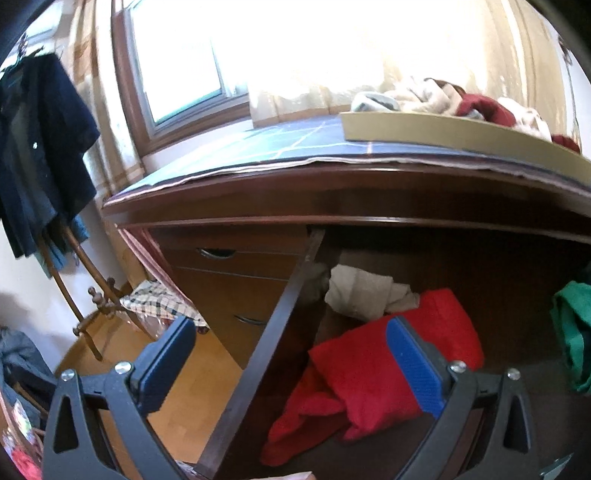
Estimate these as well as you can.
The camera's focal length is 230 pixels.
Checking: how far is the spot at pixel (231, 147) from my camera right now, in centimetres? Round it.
36 centimetres
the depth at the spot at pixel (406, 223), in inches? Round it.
7 inches
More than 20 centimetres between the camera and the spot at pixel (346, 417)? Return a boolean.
false
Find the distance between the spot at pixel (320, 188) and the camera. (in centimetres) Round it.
18 centimetres
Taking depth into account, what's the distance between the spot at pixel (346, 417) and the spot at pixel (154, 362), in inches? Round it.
5 inches
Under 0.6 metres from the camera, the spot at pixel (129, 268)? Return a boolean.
false
